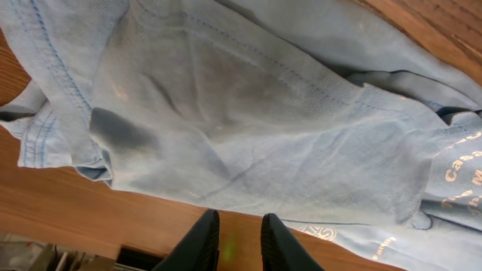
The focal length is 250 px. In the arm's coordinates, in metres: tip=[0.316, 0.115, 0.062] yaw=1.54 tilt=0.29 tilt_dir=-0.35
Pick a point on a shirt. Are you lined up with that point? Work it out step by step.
Shirt: pixel (248, 113)
Spot straight below the gripper: (251, 116)
Error right in the image ~ 0.000 m
Error up in the image ~ 0.016 m
Image right, in the arm's axes = (cos(yaw), sin(yaw)) = (cos(1.54), sin(1.54)) = (0.031, 1.000)
Image up, in the arm's axes = (-sin(yaw), cos(yaw)) = (-1.000, 0.031)
Move = error right * image right + error up * image up = 0.000 * (0.031, 1.000) + 0.016 * (-1.000, 0.031) = (-0.016, 0.000) m
Goal = tip + move = (0.316, 0.115) + (-0.016, 0.000) = (0.300, 0.115) m
Length of the move = sqrt((-0.016)**2 + 0.000**2) = 0.016 m
Lined up (within 0.02 m)? 0.016 < 0.02, so yes
